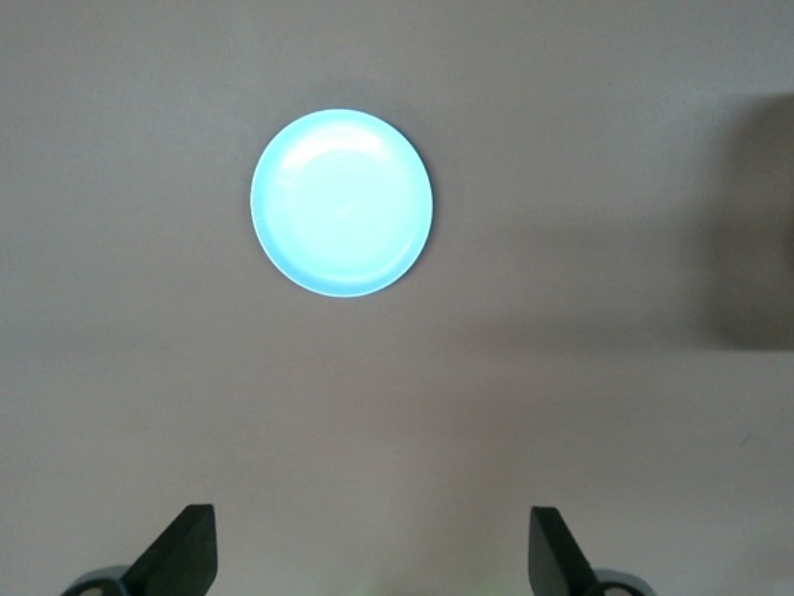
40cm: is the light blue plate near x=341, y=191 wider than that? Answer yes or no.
no
